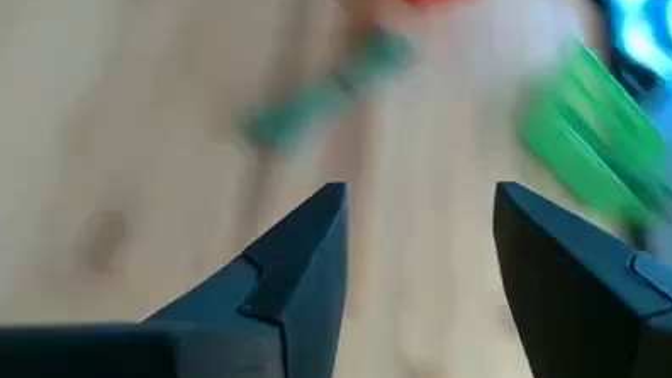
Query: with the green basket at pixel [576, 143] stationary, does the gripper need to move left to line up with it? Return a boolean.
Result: False
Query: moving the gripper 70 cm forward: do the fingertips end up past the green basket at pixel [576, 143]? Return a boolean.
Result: True
